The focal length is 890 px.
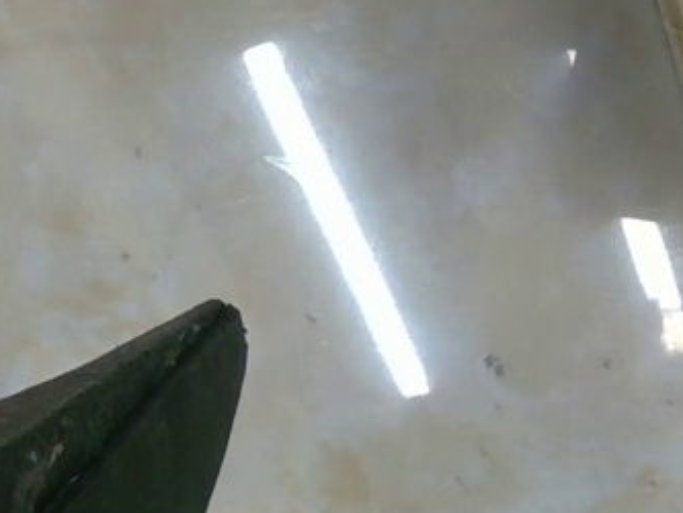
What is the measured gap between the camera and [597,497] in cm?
20.7

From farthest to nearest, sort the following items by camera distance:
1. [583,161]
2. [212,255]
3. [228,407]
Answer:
1. [212,255]
2. [583,161]
3. [228,407]

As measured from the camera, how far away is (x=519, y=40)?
164 mm

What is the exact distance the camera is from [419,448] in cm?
22.1

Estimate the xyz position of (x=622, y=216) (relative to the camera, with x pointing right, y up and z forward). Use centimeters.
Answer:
(5.6, 0.8, 17.1)

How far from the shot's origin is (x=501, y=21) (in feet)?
0.54

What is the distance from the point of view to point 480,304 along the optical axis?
19.4 centimetres

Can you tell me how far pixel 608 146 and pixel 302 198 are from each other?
6.9 centimetres

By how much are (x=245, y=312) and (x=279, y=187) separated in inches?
1.42

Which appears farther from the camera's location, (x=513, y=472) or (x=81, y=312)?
(x=81, y=312)

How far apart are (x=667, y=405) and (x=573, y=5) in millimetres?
90

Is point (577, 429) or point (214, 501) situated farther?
point (214, 501)

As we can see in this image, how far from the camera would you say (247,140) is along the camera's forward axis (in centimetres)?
19.9

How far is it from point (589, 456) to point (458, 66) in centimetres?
9.6

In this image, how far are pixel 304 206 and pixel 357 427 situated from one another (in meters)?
0.06

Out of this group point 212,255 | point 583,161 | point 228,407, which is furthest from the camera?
point 212,255

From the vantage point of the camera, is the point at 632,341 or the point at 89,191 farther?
the point at 89,191

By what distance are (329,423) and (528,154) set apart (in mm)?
91

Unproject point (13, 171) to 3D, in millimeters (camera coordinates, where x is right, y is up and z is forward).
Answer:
(-76, 21, 229)

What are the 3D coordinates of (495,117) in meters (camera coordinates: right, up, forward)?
(0.031, 0.027, 0.173)

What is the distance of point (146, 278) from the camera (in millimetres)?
229

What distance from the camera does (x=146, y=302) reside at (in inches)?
9.15

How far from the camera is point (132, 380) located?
0.12 meters
